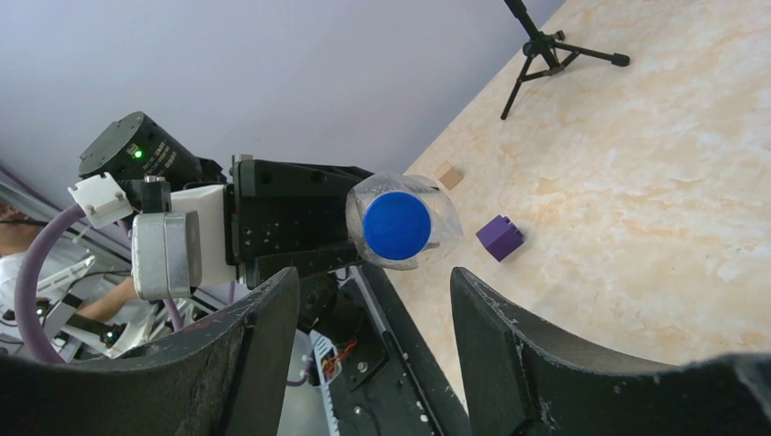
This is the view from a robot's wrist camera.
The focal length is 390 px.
Operator: Which sideways direction is away from the purple cube at (x=502, y=238) for the gripper, left or right?
Robot: Left.
Operator: Is 8 cm forward too short, in the sense that the gripper's fingertips would stop short of the purple cube at (x=502, y=238)?
Robot: Yes.
Operator: Does the blue cap at (x=397, y=217) lie more than 5 cm away from the gripper's fingertips in a direct line?
Robot: No.
